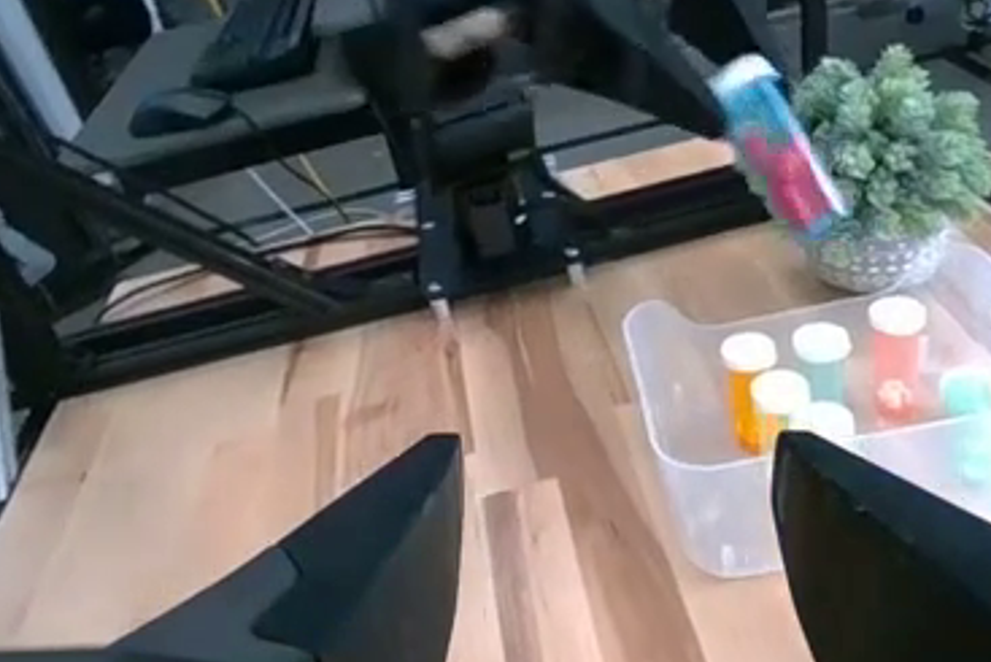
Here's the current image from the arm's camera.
<question>my fingertips and the white round cap at (819, 339), less than 30 in apart? True or false?</question>
<answer>true</answer>
